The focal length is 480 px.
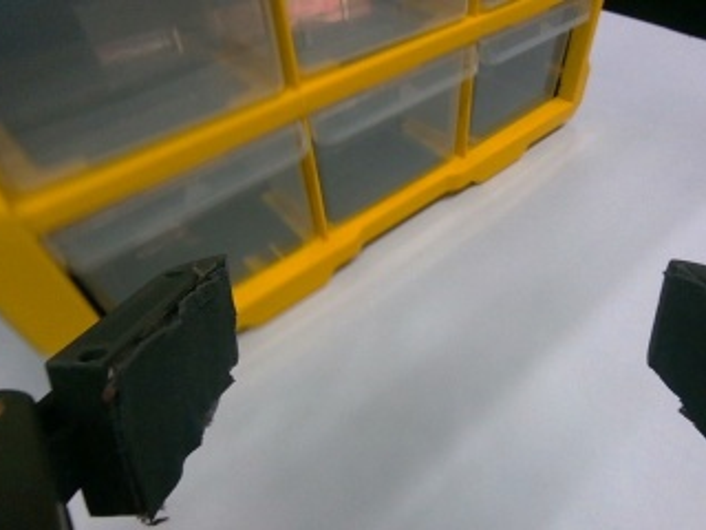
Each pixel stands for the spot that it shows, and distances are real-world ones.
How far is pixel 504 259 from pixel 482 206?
53 mm

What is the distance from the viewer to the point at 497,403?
0.776 ft

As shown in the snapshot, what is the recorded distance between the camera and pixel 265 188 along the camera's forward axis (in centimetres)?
24.8

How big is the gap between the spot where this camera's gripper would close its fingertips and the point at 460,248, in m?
0.206

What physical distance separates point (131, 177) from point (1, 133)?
4.0 cm

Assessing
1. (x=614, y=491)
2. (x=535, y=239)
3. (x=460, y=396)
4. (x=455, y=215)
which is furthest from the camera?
(x=455, y=215)

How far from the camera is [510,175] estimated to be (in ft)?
1.173

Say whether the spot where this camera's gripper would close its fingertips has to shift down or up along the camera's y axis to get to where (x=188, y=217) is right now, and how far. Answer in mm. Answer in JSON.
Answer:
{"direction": "up", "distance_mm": 28}

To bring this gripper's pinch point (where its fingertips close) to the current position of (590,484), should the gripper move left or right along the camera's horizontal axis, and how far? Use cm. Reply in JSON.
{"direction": "right", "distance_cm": 8.6}

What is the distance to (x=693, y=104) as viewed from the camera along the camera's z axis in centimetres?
40.5

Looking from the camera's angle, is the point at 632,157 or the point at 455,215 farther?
the point at 632,157

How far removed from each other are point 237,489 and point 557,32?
0.333 metres

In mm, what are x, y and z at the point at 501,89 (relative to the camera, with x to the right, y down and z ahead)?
(104, -123, 325)

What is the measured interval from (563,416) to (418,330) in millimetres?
88

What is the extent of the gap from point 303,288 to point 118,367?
22.3cm

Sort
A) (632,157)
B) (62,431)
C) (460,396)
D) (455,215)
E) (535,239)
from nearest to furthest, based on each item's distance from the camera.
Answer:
(62,431) → (460,396) → (535,239) → (455,215) → (632,157)

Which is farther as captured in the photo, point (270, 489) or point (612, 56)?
point (612, 56)

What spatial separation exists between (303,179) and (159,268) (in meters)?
0.084

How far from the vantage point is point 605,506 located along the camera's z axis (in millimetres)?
198

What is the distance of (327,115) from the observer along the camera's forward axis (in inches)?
9.31

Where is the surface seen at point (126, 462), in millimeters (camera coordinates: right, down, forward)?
(-30, 27, 67)

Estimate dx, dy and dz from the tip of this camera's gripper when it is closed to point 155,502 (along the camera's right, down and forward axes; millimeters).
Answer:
(-49, 27, -41)

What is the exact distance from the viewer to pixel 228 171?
21.8cm

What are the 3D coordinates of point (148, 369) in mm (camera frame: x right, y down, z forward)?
(-29, 15, 71)

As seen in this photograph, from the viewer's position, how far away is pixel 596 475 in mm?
207

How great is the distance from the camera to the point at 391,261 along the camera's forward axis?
30.8 cm

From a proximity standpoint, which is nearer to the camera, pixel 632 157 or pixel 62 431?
pixel 62 431
